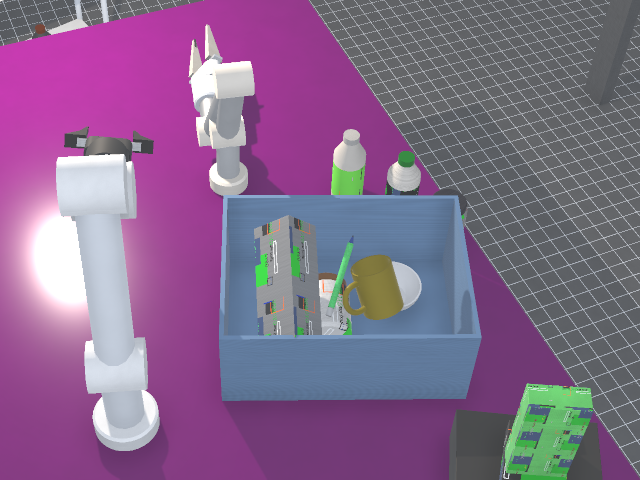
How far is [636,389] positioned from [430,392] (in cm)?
102.7

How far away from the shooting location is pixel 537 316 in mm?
2720

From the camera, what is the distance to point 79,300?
186.7 centimetres

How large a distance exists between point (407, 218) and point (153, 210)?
0.488 m

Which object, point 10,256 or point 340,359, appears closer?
point 340,359

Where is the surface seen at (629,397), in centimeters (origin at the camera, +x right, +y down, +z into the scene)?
(74.1, 37.7, 257.0)

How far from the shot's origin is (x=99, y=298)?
1.473 metres

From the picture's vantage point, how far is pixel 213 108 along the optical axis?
6.160 ft

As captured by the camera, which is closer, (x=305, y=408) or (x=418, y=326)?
(x=305, y=408)

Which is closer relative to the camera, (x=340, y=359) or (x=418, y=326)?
(x=340, y=359)

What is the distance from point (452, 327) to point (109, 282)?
2.139 feet

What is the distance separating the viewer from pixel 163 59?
2303mm

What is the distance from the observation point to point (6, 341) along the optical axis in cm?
180.4

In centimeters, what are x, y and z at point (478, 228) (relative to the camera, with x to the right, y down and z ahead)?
(43.0, -3.1, 291.0)

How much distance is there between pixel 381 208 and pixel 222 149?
1.088ft

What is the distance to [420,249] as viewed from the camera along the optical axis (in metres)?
1.929

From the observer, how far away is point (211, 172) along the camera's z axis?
203.6 centimetres
